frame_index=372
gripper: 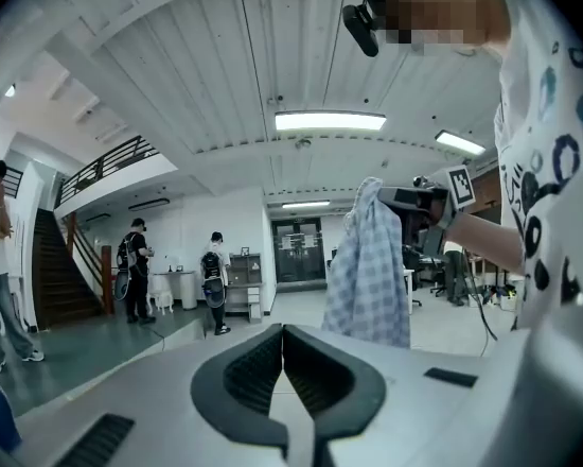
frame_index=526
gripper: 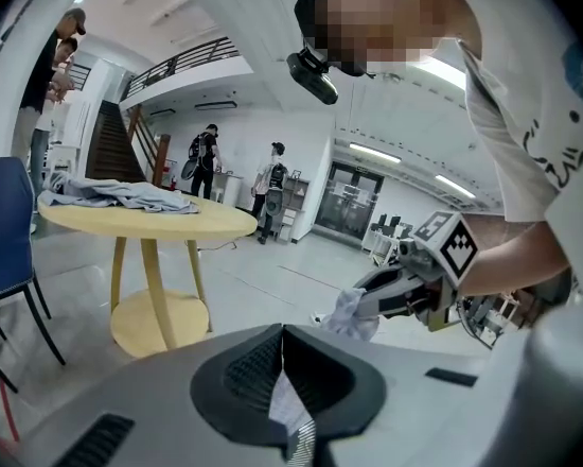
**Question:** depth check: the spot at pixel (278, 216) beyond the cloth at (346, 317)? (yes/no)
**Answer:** Yes.

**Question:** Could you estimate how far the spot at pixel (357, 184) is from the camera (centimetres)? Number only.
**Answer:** 470

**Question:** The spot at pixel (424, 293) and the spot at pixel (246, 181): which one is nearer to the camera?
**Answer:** spot at pixel (424, 293)

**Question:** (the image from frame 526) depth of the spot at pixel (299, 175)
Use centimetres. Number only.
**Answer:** 321

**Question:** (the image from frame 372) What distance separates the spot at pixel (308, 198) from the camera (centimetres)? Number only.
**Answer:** 430

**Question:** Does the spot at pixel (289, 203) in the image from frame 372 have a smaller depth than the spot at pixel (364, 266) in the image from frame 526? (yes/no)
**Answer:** No.

